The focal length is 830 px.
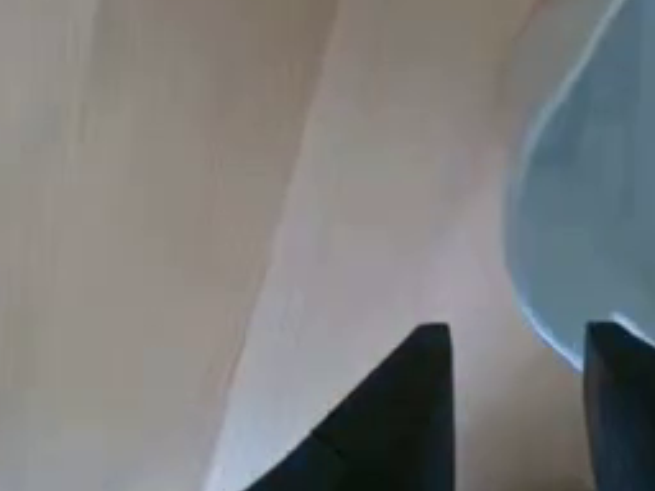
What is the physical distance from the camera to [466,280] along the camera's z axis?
18.4 centimetres

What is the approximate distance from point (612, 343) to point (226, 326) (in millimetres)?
114

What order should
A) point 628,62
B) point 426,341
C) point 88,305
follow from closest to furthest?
1. point 426,341
2. point 628,62
3. point 88,305

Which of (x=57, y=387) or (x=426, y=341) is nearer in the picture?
(x=426, y=341)

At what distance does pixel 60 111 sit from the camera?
0.181 m

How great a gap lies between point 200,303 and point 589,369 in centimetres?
11.4

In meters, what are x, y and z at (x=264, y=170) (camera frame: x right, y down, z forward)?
(-0.013, -0.016, 0.180)

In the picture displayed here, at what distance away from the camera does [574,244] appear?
17.2 centimetres

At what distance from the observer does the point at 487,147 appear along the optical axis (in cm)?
17.2

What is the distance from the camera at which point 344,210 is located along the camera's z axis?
0.595ft

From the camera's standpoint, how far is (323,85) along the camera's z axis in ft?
0.563

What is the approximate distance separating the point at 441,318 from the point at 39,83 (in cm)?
9.9

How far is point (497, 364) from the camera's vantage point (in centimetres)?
19.1

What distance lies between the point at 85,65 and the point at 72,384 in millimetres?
76

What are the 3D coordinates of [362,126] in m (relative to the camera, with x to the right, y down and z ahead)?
(0.008, -0.025, 0.174)

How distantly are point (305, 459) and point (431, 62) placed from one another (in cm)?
11.3

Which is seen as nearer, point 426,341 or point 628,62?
point 426,341

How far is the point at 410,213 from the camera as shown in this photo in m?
0.180

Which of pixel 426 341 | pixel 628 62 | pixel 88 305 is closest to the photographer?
pixel 426 341

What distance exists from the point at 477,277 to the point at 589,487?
0.064 m

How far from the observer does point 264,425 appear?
204mm

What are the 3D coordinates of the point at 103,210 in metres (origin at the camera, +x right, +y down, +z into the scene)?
(-0.048, -0.008, 0.188)
